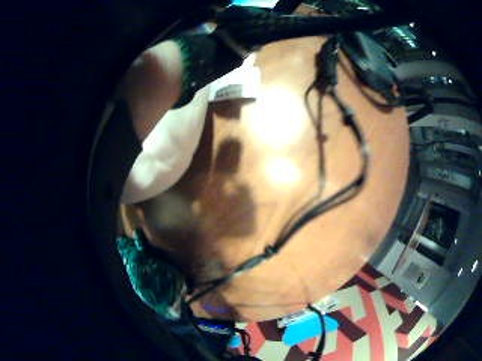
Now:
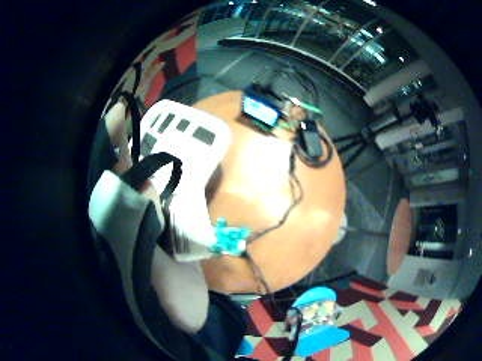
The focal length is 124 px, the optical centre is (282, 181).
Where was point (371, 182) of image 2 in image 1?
hidden
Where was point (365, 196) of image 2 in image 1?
hidden
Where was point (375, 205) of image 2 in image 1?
hidden
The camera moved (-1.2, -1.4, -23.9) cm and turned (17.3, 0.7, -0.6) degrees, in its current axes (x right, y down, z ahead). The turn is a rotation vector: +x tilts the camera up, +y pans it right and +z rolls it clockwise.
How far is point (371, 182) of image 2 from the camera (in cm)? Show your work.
In image 1: hidden, so can't triangulate
Estimated depth ≈ 212.0 cm
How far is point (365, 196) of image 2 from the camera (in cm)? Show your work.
In image 1: hidden, so can't triangulate
Estimated depth ≈ 197.5 cm
